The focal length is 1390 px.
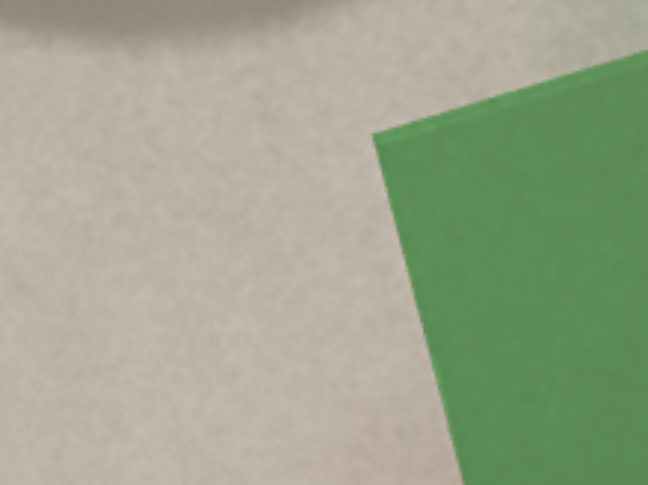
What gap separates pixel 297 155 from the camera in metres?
0.15

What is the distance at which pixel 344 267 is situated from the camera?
0.14 meters

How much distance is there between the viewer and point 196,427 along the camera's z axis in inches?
6.22

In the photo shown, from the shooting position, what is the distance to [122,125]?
0.16 metres

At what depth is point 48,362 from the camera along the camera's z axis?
0.17 meters

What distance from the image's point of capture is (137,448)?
16.3 centimetres

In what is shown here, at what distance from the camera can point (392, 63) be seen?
138 mm

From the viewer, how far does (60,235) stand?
0.17 metres
